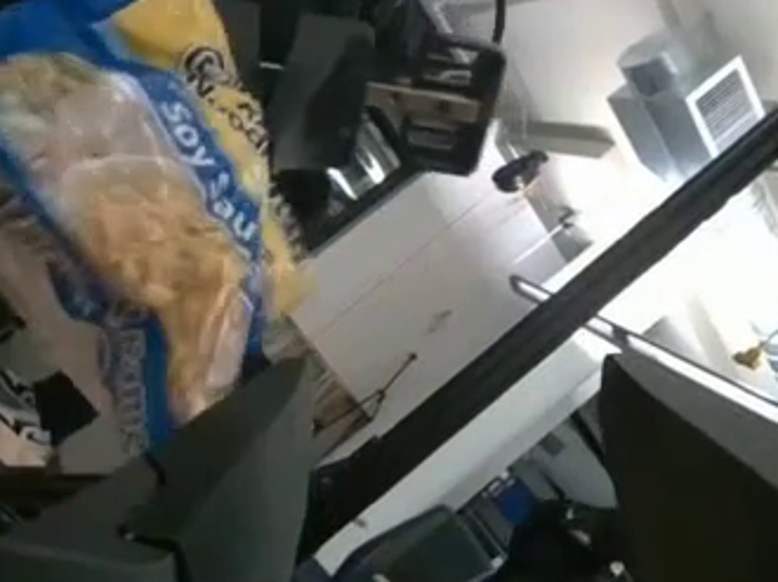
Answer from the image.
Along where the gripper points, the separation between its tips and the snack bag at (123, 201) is nine centimetres.
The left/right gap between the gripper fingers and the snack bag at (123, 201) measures eight centimetres to the left.
